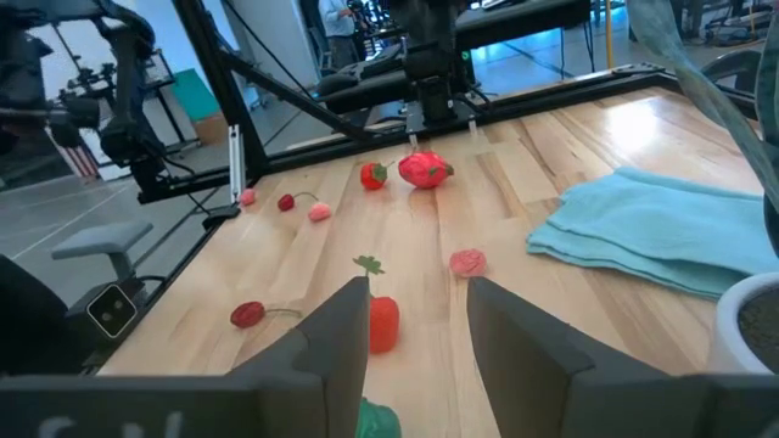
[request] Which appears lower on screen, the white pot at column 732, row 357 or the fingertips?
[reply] In the 2D image, the white pot at column 732, row 357 appears lower than the fingertips.
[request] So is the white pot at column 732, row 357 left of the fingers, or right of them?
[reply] Right, no doubt.
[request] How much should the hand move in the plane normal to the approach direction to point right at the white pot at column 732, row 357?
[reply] Shift 13 cm right and 5 cm down.
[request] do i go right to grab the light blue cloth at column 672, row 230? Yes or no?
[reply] yes
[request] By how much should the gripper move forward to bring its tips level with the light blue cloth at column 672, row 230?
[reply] Close to 20 cm.
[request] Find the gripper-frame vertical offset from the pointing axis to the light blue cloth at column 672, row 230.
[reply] Move the gripper 6 cm down.
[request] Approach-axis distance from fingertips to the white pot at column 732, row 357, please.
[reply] 3 cm along the approach axis.
